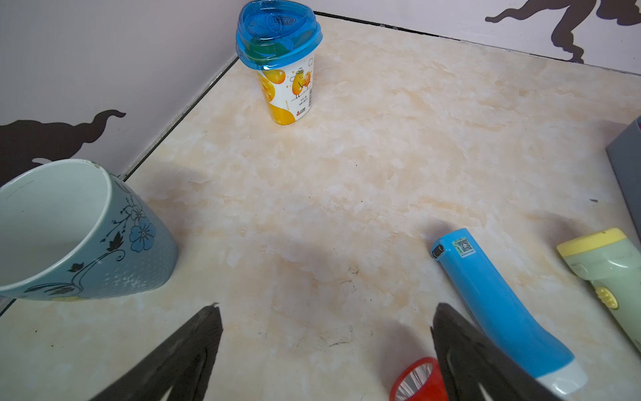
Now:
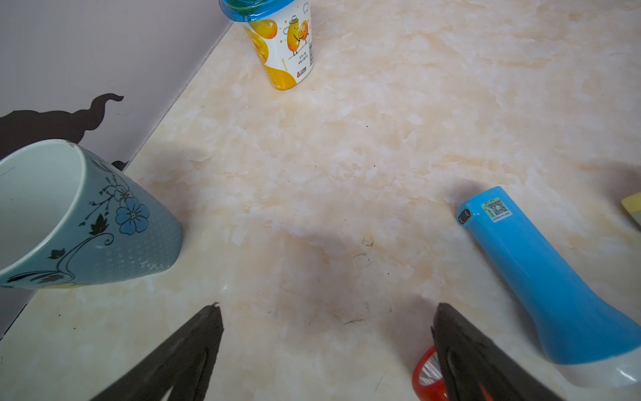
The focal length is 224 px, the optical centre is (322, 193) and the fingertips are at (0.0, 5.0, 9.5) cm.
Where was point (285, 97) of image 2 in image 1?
[284, 131]
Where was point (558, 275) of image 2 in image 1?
[509, 306]
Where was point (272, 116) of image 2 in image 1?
[271, 147]
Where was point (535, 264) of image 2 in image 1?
[492, 296]
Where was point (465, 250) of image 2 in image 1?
[436, 281]
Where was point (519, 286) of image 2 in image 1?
[480, 314]
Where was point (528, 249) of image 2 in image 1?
[487, 282]
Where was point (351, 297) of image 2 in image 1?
[337, 321]
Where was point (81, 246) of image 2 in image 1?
[98, 261]
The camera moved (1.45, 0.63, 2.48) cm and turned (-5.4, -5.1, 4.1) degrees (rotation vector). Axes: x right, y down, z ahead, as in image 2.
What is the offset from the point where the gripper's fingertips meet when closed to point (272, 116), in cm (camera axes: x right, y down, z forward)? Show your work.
Same point in image 1: (271, 147)
Lens distortion: small
Without the rotation = (271, 147) rotated by (5.4, 5.1, -4.1) degrees = (287, 129)
Disparity in x = 287 - 272 = 15 px
Pixels from centre = 287 - 322 = -35 px
Depth = (focal length · move right - pixels from centre · move ahead) / disparity = (224 · 1.45 - (-35) · 2.48) / 15 = (324.8 - (-86.8)) / 15 = 411.6 / 15 = 27.4 cm
Right of the camera ≈ -6.2 cm
Down from the camera ≈ -8.9 cm
Offset = (right, down, depth) - fingertips = (-6.2, -8.9, 27.4) - (0.0, 5.0, 9.5) = (-6.2, -13.9, 17.9) cm
Between the fingers? no
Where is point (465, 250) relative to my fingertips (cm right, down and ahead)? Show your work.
Same point in image 1: (436, 281)
Lens distortion: small
Without the rotation = (436, 281) rotated by (5.4, 5.1, -4.1) degrees = (464, 252)
Disparity in y = 252 - 250 = 2 px, too small to triangulate
Depth ≈ 18.4 cm
Right of the camera ≈ 11.7 cm
Down from the camera ≈ 4.4 cm
Offset = (right, down, depth) - fingertips = (11.7, 4.4, 18.4) - (0.0, 5.0, 9.5) = (11.7, -0.6, 8.9) cm
Between the fingers? no
